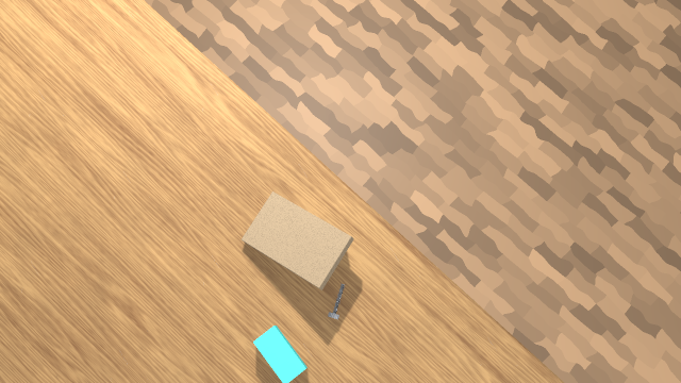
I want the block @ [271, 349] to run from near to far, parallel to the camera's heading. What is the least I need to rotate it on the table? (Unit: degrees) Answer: ~38°
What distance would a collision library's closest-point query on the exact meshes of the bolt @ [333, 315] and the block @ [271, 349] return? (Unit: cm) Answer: ~6 cm
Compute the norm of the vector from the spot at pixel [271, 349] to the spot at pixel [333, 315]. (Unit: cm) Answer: ~9 cm
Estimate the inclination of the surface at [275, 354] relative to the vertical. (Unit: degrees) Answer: ~90°
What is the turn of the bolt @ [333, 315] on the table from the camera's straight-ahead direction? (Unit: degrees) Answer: ~16°
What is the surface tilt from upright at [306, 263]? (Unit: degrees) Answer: ~72°
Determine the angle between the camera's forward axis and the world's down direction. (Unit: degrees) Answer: ~10°
